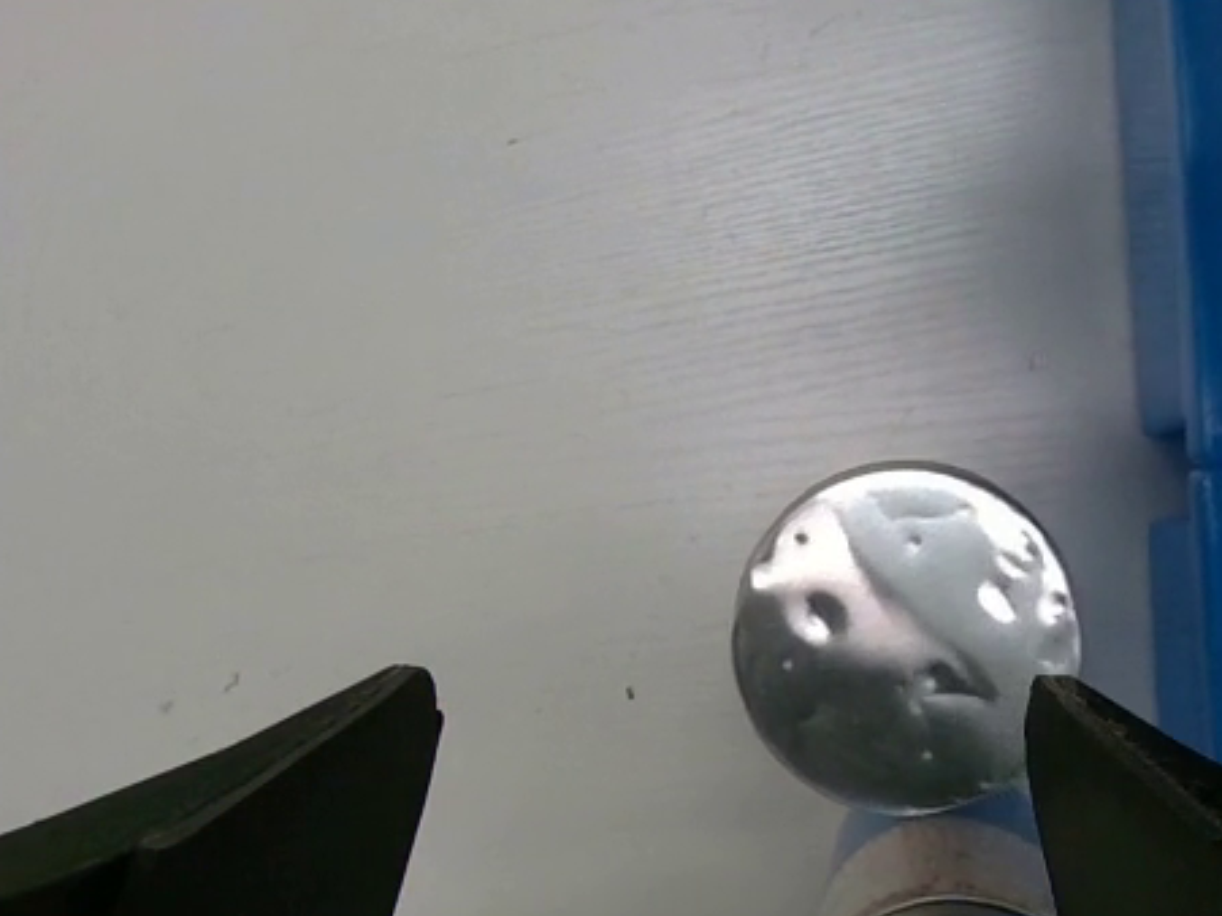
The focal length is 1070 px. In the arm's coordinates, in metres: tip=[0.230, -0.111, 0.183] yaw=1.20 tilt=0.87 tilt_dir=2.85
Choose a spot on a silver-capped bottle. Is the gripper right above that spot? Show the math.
Silver-capped bottle: at (906, 632)
Spot straight below the gripper: (747, 674)
Error right in the image ~ 0.026 m
Error up in the image ~ 0.007 m
Image right, in the arm's axes = (cos(yaw), sin(yaw)) = (cos(1.20), sin(1.20)) = (0.362, 0.932)
Image up, in the arm's axes = (-sin(yaw), cos(yaw)) = (-0.932, 0.362)
Move = error right * image right + error up * image up = 0.026 * (0.362, 0.932) + 0.007 * (-0.932, 0.362) = (0.003, 0.027) m
New position = tip + move = (0.230, -0.111) + (0.003, 0.027) = (0.233, -0.084) m
Length of the move = sqrt(0.003**2 + 0.027**2) = 0.027 m
Lined up (within 0.02 m)? 0.027 >= 0.02, so no
